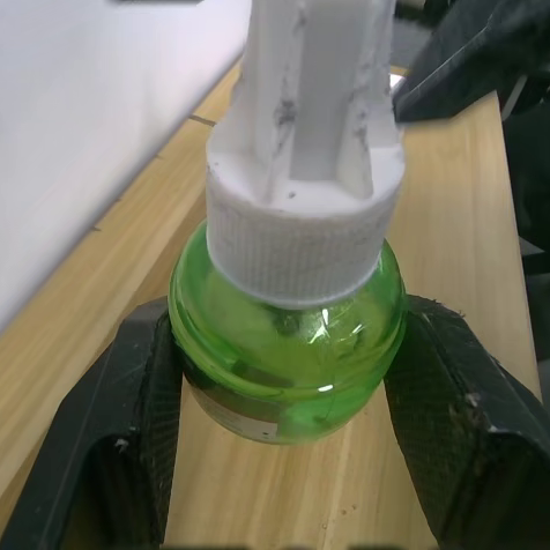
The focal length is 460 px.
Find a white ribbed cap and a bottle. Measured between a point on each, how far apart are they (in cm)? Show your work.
White ribbed cap: pixel (305, 157), depth ≈ 5.4 cm
Bottle: pixel (287, 306), depth ≈ 6.2 cm
Gap in the image plane ≈ 1.8 cm
Depth gap = 6.2 − 5.4 = 0.8 cm
Total distance = √(gap in the image plane² + depth gap²) = √(1.8² + 0.8²) = 2.0 cm
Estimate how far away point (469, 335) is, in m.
0.072
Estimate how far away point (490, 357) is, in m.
0.068
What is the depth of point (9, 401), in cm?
22.0
